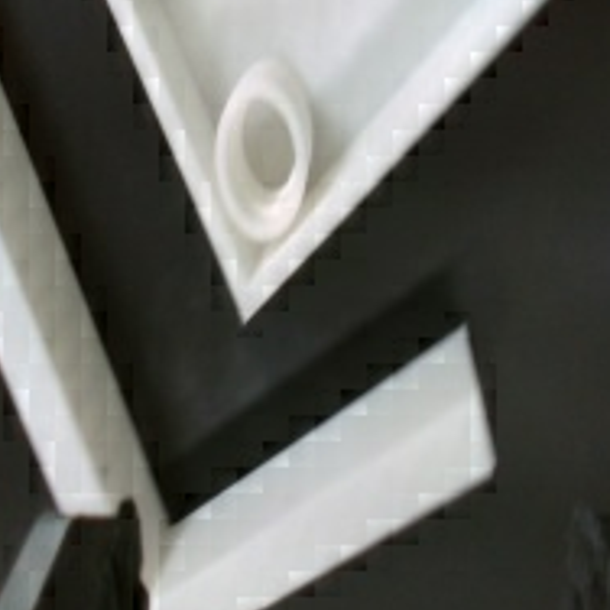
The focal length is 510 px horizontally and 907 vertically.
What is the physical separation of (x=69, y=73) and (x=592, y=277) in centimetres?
21.5

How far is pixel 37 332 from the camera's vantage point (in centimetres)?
20.7

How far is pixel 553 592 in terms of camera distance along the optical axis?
0.786 ft

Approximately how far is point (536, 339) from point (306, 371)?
0.098m

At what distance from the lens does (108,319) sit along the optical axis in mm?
230

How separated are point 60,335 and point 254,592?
10.1cm

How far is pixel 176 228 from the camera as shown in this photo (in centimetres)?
21.7

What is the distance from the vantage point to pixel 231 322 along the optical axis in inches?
8.81

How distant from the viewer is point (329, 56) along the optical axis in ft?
0.637

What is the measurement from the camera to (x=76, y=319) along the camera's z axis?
22.3cm

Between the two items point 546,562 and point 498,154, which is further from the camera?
point 546,562

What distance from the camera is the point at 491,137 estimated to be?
0.196 m

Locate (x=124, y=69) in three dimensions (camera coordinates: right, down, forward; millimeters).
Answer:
(-71, -52, 204)

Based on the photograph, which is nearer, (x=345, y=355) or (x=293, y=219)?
(x=293, y=219)

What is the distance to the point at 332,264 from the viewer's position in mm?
214

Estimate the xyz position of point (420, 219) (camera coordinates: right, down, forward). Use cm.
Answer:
(4.7, -2.0, 20.6)

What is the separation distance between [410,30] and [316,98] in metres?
0.038

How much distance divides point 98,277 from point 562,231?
0.637ft

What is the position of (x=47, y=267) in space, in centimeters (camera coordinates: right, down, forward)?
(-10.6, -0.9, 21.6)

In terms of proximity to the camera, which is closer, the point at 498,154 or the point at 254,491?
the point at 498,154

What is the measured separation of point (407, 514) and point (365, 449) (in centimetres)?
2.2
